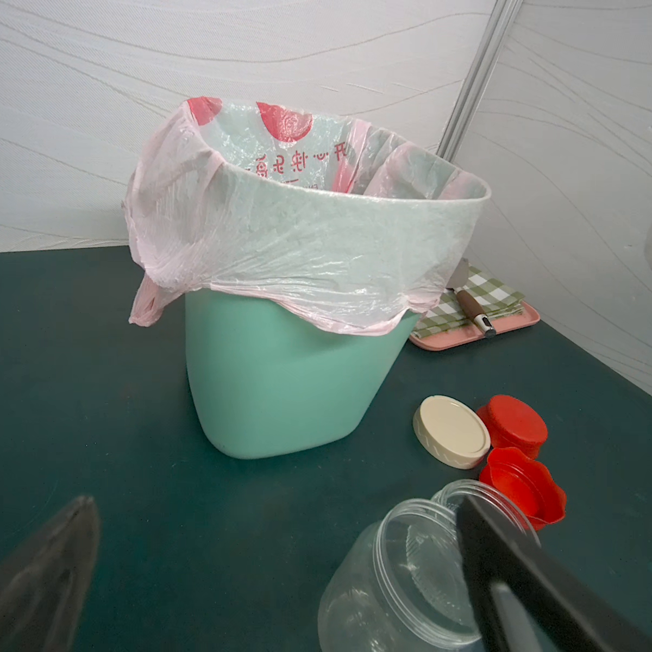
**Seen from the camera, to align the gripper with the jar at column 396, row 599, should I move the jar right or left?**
left

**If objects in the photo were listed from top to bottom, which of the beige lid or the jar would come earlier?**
the beige lid

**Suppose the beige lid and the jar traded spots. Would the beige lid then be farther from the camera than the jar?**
no

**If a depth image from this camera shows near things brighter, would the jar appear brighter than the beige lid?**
yes

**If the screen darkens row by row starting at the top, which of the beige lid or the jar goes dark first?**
the beige lid

